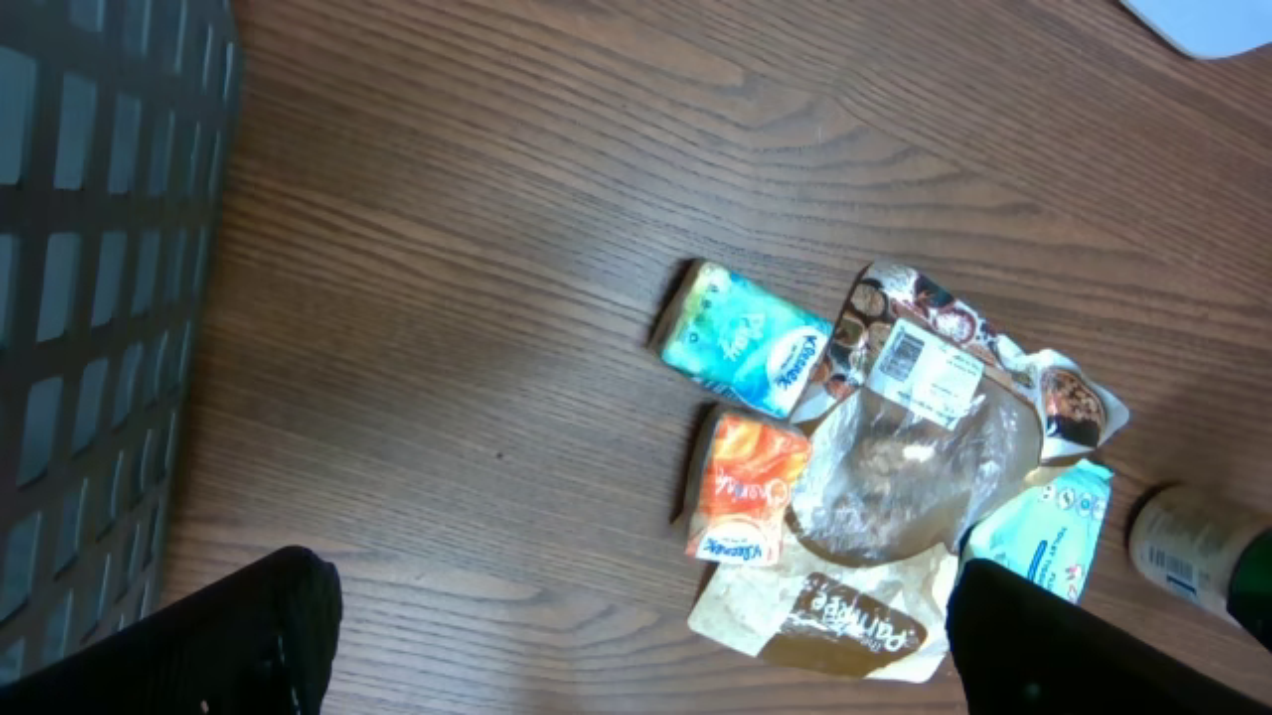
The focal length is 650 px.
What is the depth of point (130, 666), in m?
0.061
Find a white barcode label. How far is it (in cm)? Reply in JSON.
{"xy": [925, 376], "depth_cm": 32.5}
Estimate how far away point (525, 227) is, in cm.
30.7
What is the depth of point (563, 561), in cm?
34.2
